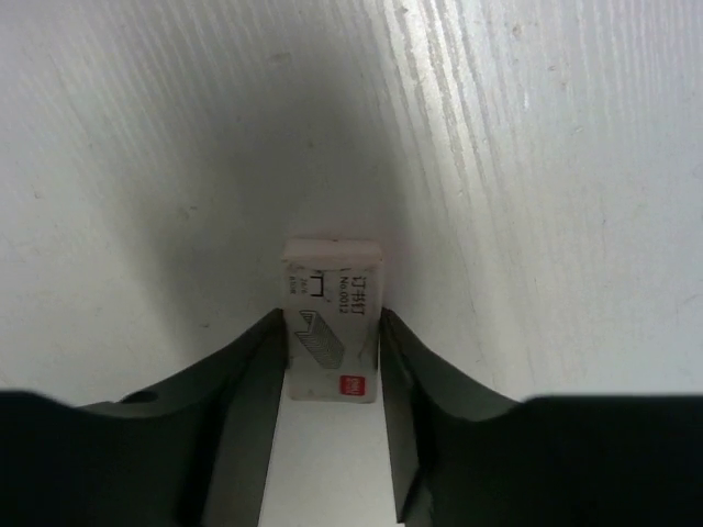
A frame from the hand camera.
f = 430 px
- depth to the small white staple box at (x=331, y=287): 0.13 meters.
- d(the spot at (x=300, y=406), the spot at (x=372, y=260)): 0.07 meters.
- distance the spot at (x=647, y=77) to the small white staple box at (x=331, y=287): 0.11 meters.
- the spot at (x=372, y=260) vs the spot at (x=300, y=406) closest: The spot at (x=372, y=260).
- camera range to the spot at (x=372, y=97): 0.12 meters.
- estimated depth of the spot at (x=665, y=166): 0.13 meters.
